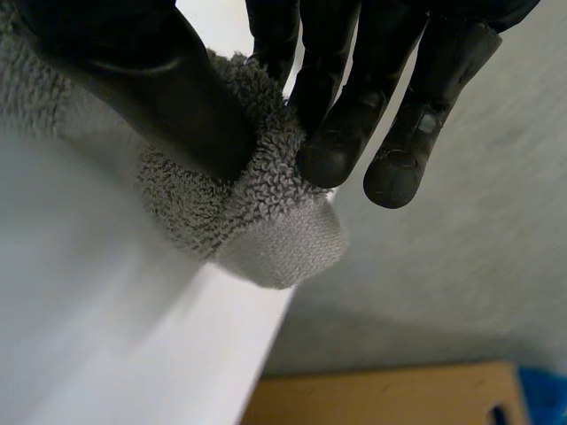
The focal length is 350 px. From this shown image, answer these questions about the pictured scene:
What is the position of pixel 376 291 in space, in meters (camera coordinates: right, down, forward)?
(0.226, 0.192, 0.815)

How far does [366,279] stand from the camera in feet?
2.65

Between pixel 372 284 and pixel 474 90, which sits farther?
pixel 372 284

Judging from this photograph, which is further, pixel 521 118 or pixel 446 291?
pixel 446 291

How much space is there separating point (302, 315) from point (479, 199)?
0.53 m

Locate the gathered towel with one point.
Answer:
[266,221]

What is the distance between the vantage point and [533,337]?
748 mm

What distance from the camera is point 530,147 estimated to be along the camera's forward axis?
1.848ft

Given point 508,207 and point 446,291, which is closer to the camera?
point 508,207

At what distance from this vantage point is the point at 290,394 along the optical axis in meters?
0.89

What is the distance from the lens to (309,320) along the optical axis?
3.076 feet

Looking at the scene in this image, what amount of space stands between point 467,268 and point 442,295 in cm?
9.0

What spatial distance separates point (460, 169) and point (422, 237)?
161 mm

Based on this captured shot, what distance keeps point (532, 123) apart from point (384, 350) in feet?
2.08

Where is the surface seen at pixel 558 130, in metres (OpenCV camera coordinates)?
(0.434, -0.123, 0.539)

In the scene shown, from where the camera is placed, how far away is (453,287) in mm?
745

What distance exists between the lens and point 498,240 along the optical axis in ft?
2.17

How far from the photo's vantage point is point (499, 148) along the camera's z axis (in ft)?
1.90
